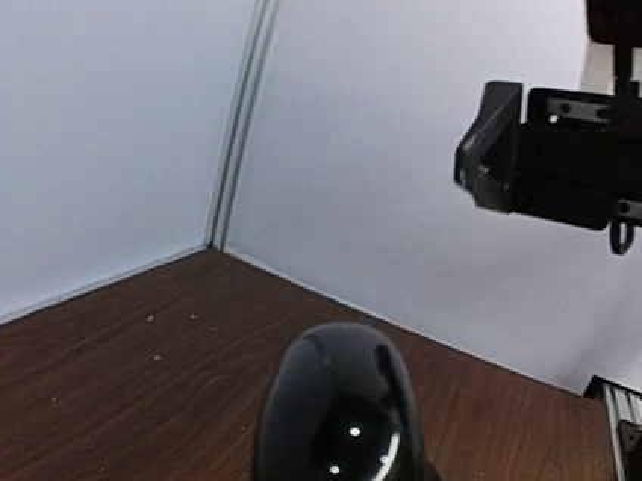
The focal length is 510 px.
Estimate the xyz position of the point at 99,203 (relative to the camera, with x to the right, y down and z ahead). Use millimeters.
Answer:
(-298, -48, 641)

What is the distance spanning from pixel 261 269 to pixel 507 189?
0.653 m

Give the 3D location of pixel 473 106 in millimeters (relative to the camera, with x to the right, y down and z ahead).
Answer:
(226, -199, 719)

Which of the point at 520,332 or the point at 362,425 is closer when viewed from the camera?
the point at 362,425

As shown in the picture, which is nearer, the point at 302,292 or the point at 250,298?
the point at 250,298

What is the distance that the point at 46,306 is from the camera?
571 mm

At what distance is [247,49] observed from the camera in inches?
32.48

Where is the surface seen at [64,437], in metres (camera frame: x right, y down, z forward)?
(-0.227, 0.176, 0.392)

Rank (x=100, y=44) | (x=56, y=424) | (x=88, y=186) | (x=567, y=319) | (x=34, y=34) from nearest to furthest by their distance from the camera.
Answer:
(x=56, y=424) → (x=34, y=34) → (x=100, y=44) → (x=88, y=186) → (x=567, y=319)

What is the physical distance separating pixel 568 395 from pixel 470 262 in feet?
0.841

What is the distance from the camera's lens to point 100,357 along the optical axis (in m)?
0.514

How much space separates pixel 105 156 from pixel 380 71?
432mm

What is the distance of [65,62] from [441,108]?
1.732ft

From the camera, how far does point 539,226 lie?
714mm

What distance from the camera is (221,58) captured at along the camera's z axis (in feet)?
2.544

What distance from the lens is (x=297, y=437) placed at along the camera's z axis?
0.244ft

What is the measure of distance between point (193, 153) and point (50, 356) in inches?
16.41

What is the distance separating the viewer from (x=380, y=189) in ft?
2.645

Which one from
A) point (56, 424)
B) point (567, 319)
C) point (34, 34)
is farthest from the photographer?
point (567, 319)

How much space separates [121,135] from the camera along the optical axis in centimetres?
63.8

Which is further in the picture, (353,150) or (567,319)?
(353,150)

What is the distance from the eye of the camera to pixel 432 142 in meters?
0.756

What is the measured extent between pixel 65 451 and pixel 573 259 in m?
0.695
